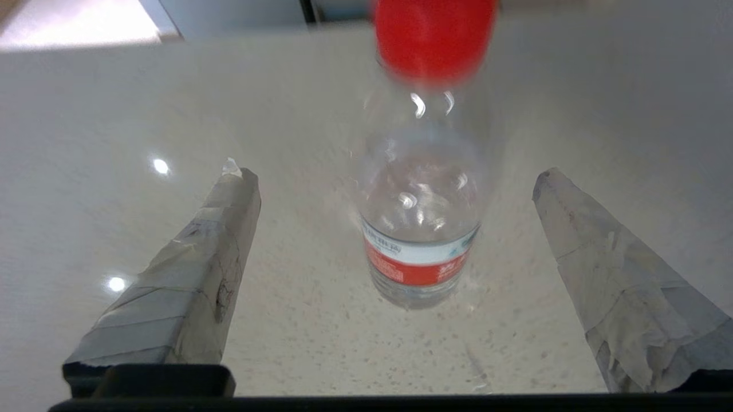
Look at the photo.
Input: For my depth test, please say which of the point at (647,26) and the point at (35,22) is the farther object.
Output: The point at (35,22)
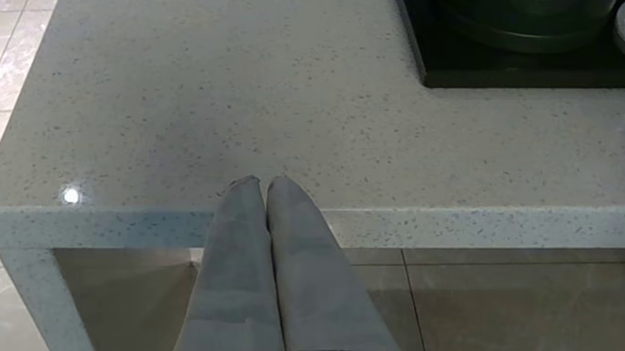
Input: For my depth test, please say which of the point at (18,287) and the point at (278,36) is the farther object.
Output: The point at (278,36)
